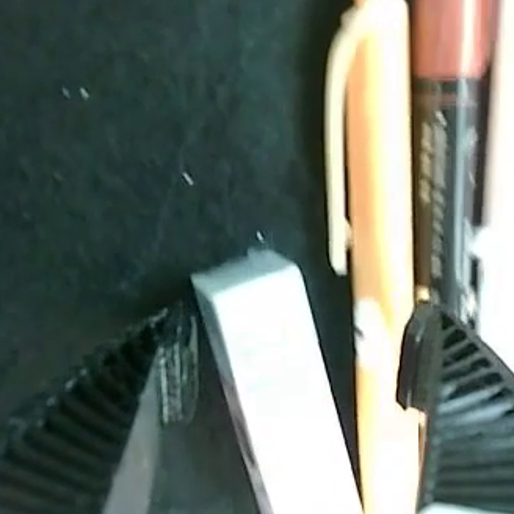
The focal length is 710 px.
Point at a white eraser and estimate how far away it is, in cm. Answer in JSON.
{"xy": [271, 436], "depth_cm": 13.3}
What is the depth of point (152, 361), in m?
0.114
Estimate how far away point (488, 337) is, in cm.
15.2
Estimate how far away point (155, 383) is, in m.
0.115
